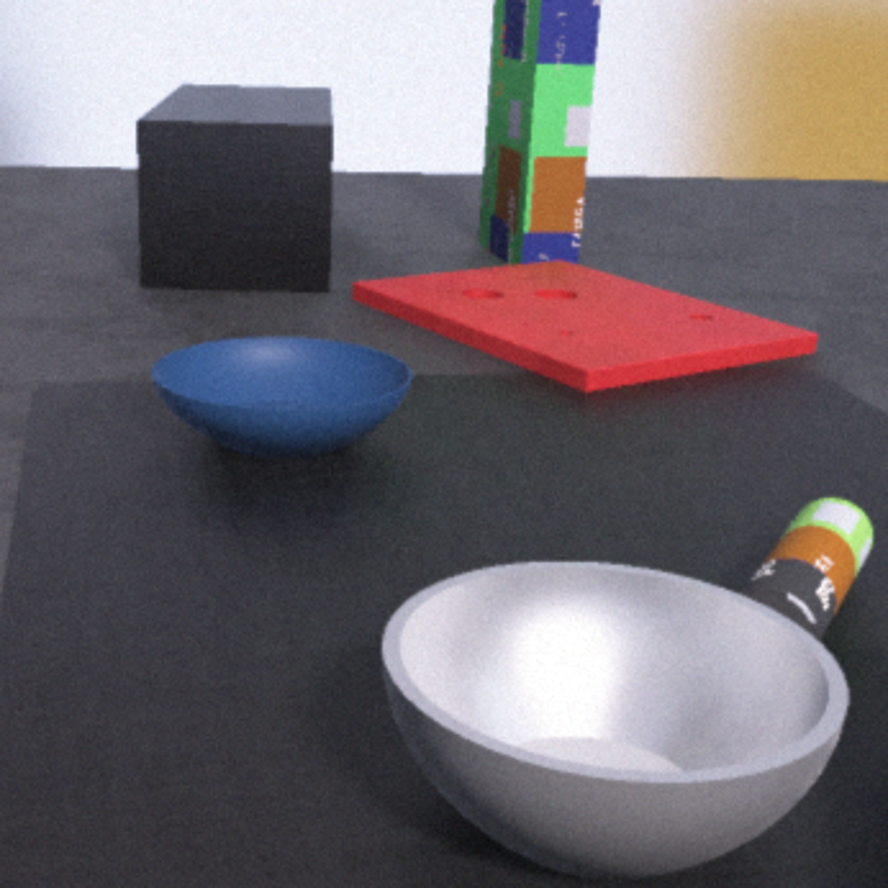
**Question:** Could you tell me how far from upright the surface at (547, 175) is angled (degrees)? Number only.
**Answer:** 0

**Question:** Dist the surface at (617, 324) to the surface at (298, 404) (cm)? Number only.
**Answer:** 17.9

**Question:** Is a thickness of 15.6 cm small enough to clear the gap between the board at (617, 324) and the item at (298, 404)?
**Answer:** no

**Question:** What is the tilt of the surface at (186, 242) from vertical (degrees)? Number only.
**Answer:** 0

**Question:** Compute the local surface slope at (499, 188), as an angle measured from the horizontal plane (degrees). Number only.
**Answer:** 90

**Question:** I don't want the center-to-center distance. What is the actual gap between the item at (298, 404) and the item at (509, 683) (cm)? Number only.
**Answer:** 14.6

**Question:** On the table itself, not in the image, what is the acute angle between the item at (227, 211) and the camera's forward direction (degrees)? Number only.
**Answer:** 6

